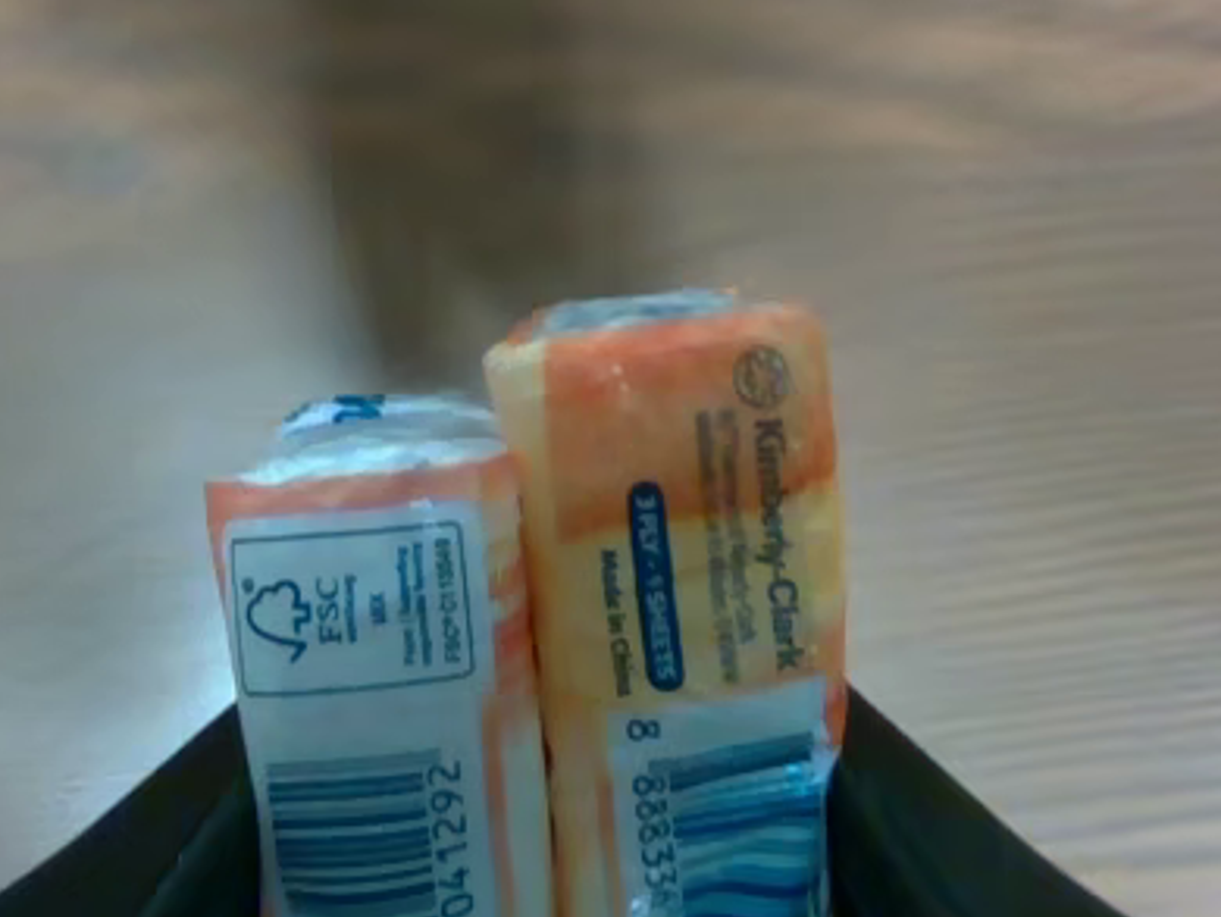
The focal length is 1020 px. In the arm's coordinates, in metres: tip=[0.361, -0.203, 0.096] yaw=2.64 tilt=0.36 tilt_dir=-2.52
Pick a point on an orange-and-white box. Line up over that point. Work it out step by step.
Orange-and-white box: pixel (367, 561)
Going straight down, the gripper lands at: (527, 717)
Error right in the image: about -0.014 m
Error up in the image: about 0.022 m
Image right, in the arm's axes = (cos(yaw), sin(yaw)) = (cos(2.64), sin(2.64)) = (-0.877, 0.481)
Image up, in the arm's axes = (-sin(yaw), cos(yaw)) = (-0.481, -0.877)
Move = error right * image right + error up * image up = -0.014 * (-0.877, 0.481) + 0.022 * (-0.481, -0.877) = (0.002, -0.026) m
Target = tip + move = (0.361, -0.203) + (0.002, -0.026) = (0.363, -0.229) m
Length of the move = sqrt(0.002^2 + (-0.026)^2) = 0.026 m
Already lined up (within 0.02 m)? 0.026 >= 0.02, so no
